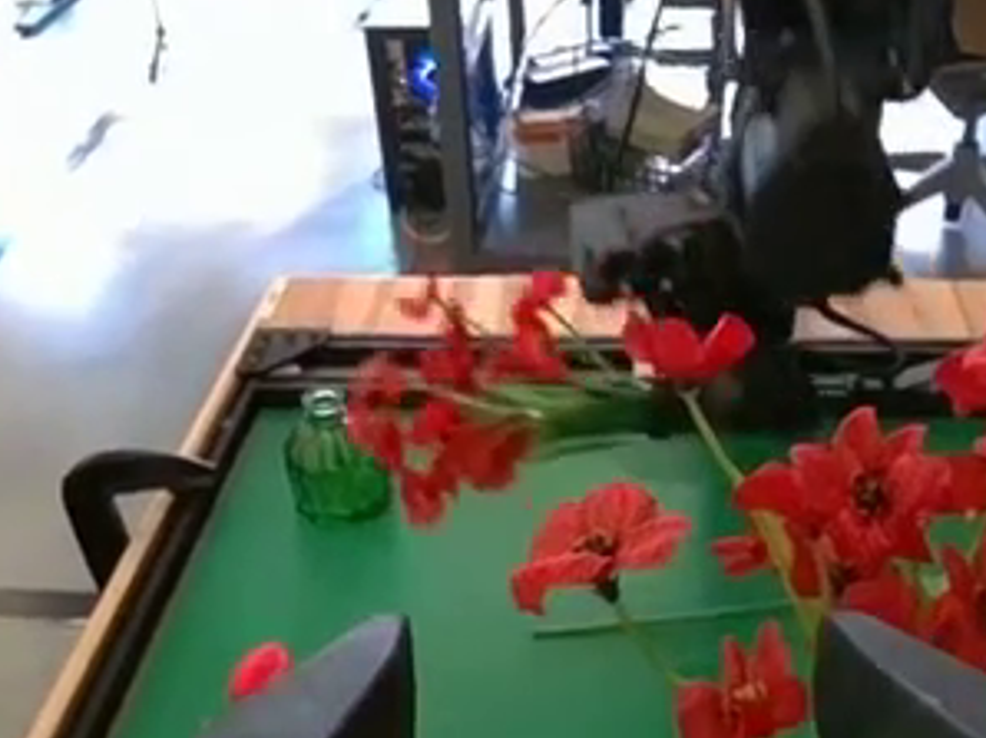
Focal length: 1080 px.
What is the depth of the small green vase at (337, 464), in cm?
70.3
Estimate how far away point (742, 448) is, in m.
0.73
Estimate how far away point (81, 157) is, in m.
3.26
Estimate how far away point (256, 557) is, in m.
0.68
